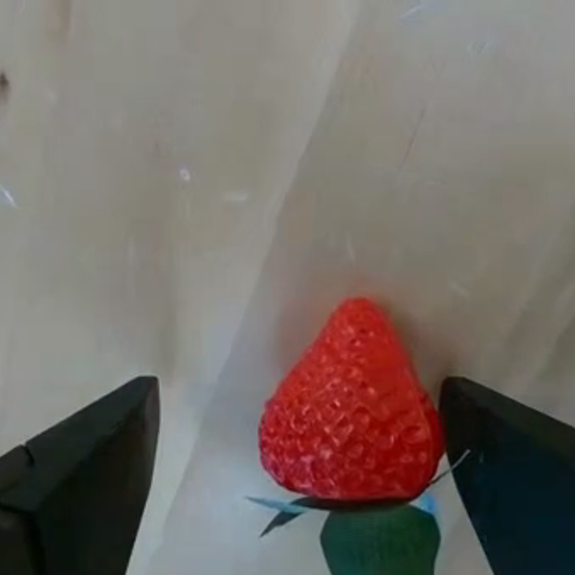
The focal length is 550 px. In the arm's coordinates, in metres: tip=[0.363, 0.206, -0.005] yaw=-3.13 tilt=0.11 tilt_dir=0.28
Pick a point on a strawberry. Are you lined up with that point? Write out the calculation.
Strawberry: pixel (348, 407)
Spot straight below the gripper: (313, 406)
Offset right in the image ≈ 0.006 m
Offset up in the image ≈ 0.013 m
Image right, in the arm's axes = (cos(yaw), sin(yaw)) = (cos(-3.13), sin(-3.13)) = (-1.000, -0.012)
Image up, in the arm's axes = (-sin(yaw), cos(yaw)) = (0.012, -1.000)
Move = offset right * image right + offset up * image up = 0.006 * (-1.000, -0.012) + 0.013 * (0.012, -1.000) = (-0.006, -0.013) m
Target = tip + move = (0.363, 0.206) + (-0.006, -0.013) = (0.357, 0.193) m
Length of the move = sqrt((-0.006)^2 + (-0.013)^2) = 0.014 m
Lined up (within 0.02 m)? 0.014 < 0.02, so yes
